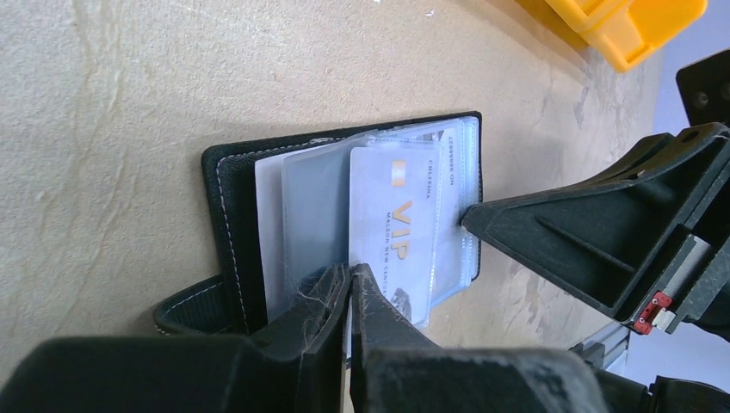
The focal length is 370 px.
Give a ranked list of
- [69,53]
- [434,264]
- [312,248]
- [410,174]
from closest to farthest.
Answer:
1. [69,53]
2. [312,248]
3. [410,174]
4. [434,264]

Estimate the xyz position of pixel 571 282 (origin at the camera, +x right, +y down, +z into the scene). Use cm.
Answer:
(10.0, 3.6, 18.3)

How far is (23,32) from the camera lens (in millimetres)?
83

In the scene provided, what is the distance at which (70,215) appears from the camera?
0.093 meters

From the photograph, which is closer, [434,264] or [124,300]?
[124,300]

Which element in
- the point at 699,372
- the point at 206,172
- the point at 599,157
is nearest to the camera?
the point at 206,172

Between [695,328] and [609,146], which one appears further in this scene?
[695,328]

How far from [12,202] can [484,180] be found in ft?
0.713

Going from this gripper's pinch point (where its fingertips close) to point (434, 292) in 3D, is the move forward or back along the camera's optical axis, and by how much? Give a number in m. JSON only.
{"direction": "forward", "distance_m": 0.043}

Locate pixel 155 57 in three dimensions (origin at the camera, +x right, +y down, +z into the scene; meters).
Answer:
(-0.060, -0.042, 0.102)

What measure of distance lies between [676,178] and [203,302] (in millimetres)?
210

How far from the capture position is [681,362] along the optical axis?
570mm

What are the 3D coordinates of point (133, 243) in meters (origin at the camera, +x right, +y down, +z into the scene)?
(-0.067, 0.009, 0.104)

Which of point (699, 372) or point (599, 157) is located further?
point (699, 372)

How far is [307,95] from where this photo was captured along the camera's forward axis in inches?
5.40

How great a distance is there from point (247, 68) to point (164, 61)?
0.082 feet

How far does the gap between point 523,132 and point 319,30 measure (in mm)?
184

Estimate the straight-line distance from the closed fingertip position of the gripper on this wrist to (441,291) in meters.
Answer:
0.068

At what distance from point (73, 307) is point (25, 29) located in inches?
2.66

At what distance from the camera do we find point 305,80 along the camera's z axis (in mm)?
136

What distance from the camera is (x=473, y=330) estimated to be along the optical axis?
0.823ft

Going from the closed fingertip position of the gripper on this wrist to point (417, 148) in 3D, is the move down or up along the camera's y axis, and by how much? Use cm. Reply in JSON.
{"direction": "up", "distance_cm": 5.2}

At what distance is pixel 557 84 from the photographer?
300 millimetres

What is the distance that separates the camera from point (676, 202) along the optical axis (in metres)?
0.168

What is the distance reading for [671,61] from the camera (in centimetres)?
58.7

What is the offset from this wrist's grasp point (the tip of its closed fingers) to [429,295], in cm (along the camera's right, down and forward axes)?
(3.8, 1.8, 3.8)

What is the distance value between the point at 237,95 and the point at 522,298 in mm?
272
